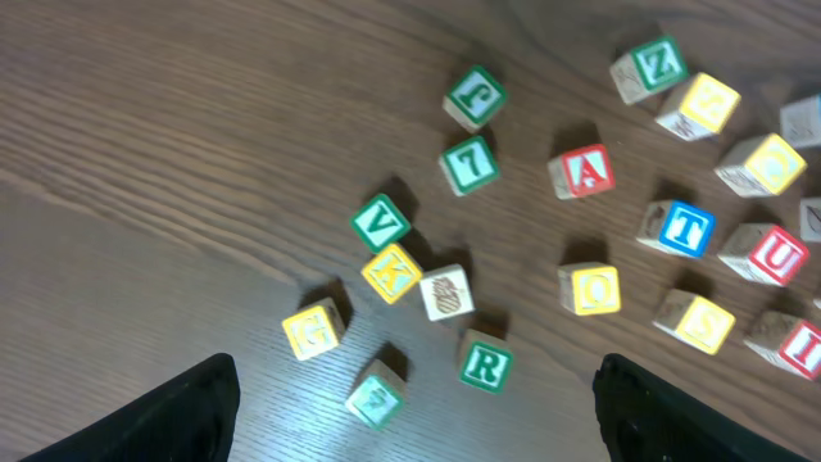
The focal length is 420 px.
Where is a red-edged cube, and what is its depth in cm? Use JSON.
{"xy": [580, 168], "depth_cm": 27.6}
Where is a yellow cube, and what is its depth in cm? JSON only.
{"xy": [391, 273], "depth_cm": 27.9}
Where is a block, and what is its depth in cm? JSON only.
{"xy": [699, 104], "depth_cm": 27.2}
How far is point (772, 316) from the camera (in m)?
0.29
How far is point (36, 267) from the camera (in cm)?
31.4
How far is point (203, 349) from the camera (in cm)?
31.3
